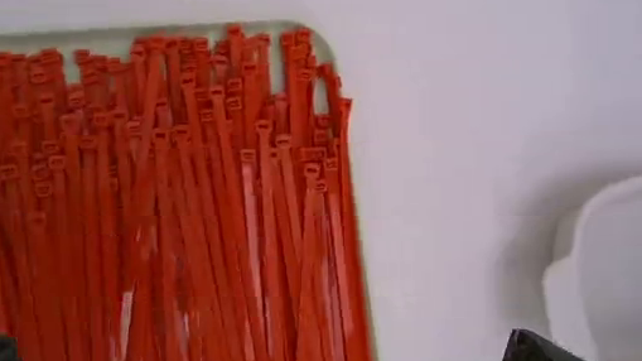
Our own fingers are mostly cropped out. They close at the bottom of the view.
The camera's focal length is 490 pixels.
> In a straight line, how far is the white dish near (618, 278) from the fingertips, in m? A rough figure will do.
0.37 metres
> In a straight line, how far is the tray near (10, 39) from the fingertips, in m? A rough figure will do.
0.26 metres
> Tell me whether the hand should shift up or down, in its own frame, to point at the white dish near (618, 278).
down
